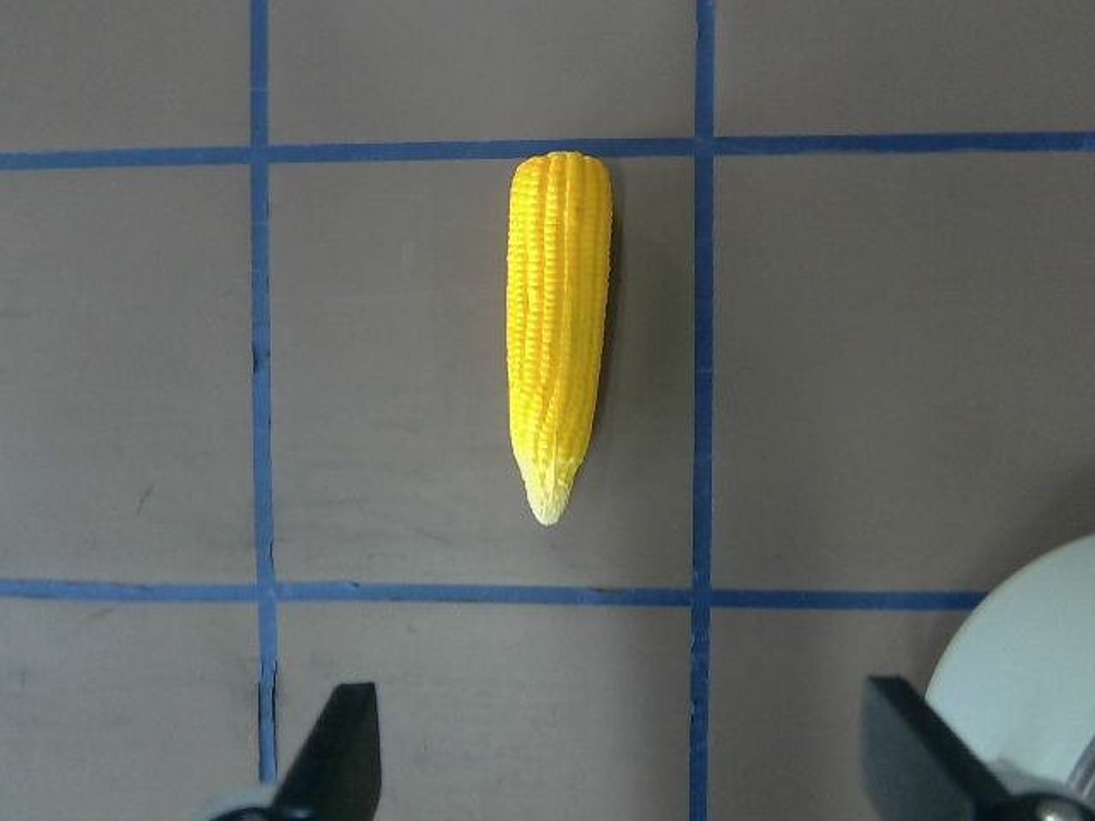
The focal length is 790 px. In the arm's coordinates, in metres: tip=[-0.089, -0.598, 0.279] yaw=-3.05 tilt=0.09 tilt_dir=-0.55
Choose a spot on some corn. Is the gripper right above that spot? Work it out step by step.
Corn: at (560, 192)
Where the gripper would land: (612, 493)
Error right in the image ~ -0.024 m
Error up in the image ~ 0.154 m
Image right, in the arm's axes = (cos(yaw), sin(yaw)) = (cos(-3.05), sin(-3.05)) = (-0.996, -0.091)
Image up, in the arm's axes = (-sin(yaw), cos(yaw)) = (0.091, -0.996)
Move = error right * image right + error up * image up = -0.024 * (-0.996, -0.091) + 0.154 * (0.091, -0.996) = (0.038, -0.151) m
Goal = tip + move = (-0.089, -0.598) + (0.038, -0.151) = (-0.051, -0.749) m
Distance to move = sqrt(0.038**2 + (-0.151)**2) = 0.156 m
Lined up (within 0.02 m)? 0.156 >= 0.02, so no
